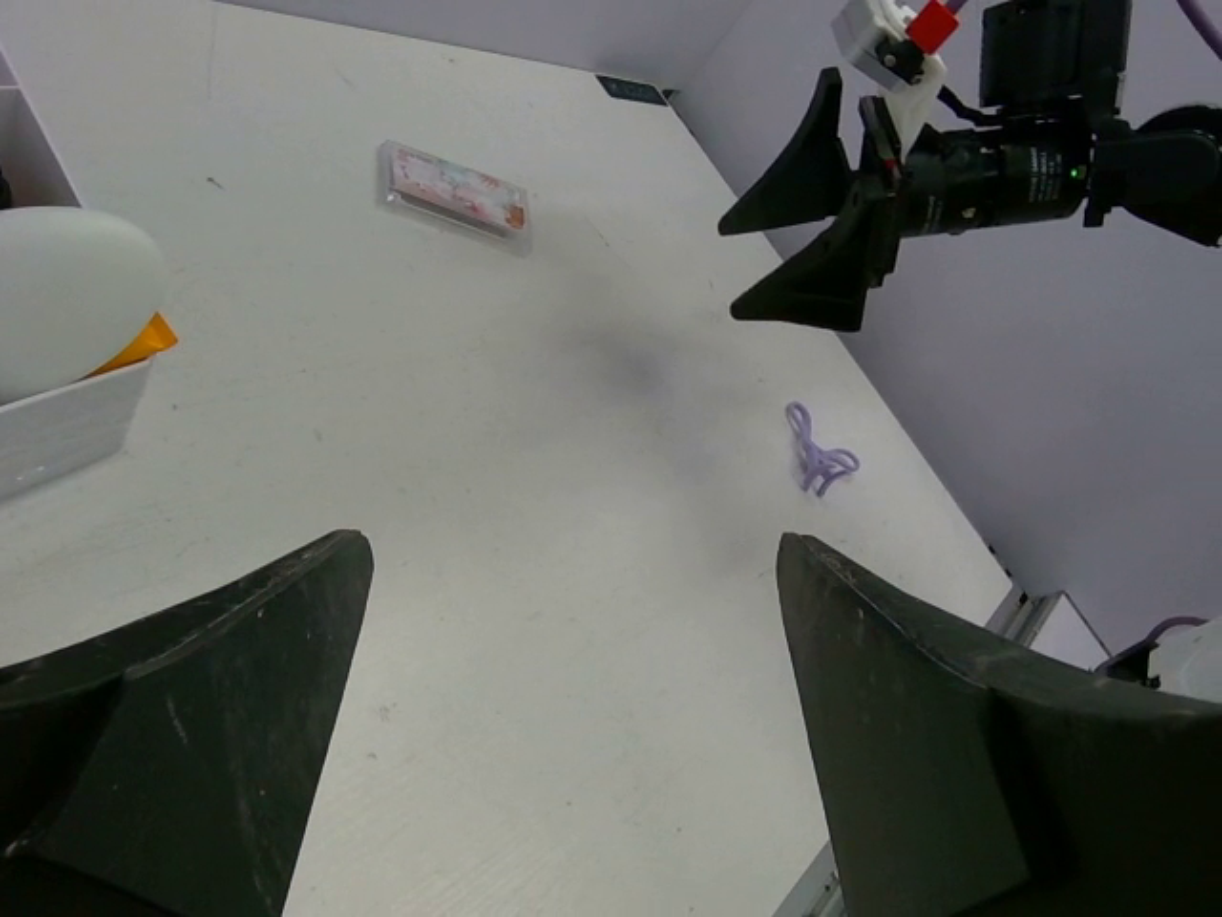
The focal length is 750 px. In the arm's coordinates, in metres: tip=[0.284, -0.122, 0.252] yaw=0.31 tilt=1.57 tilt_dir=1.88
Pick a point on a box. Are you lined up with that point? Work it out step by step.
Box: at (62, 430)
Spot straight below the gripper: (274, 812)
Offset right in the image ≈ -0.124 m
Offset up in the image ≈ 0.110 m
Image right, in the arm's axes = (cos(yaw), sin(yaw)) = (cos(0.31), sin(0.31)) = (0.952, 0.305)
Image up, in the arm's axes = (-sin(yaw), cos(yaw)) = (-0.305, 0.952)
Move = offset right × image right + offset up × image up = -0.124 × (0.952, 0.305) + 0.110 × (-0.305, 0.952) = (-0.152, 0.067) m
Goal = tip + move = (0.284, -0.122) + (-0.152, 0.067) = (0.132, -0.055) m
Length of the move = √((-0.152)² + 0.067²) = 0.166 m
Lined up (within 0.02 m)? 0.166 ≥ 0.02, so no
